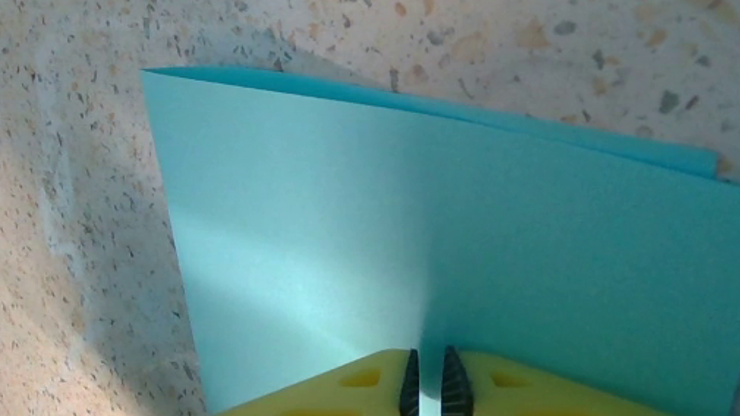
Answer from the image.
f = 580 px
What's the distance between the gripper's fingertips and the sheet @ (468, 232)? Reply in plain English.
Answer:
Right now, the sheet @ (468, 232) is 1 inch from the gripper tips.
